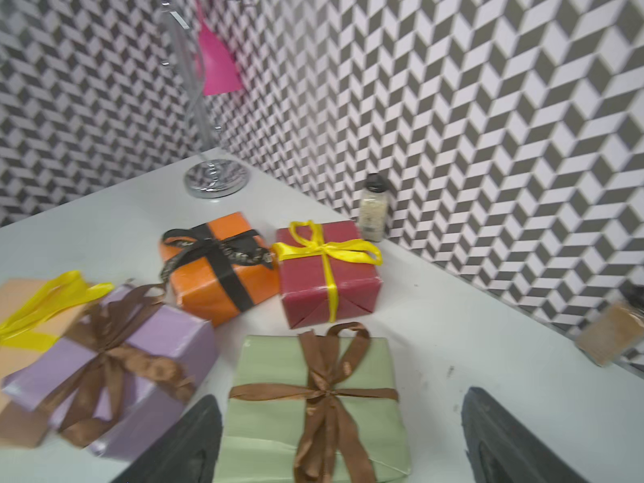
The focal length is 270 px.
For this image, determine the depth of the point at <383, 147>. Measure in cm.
49.0
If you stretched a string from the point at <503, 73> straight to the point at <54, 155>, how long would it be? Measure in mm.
844
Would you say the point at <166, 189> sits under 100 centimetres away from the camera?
yes
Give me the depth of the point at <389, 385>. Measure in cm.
28.9
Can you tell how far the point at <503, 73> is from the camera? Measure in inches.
13.4
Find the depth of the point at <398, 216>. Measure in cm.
53.7
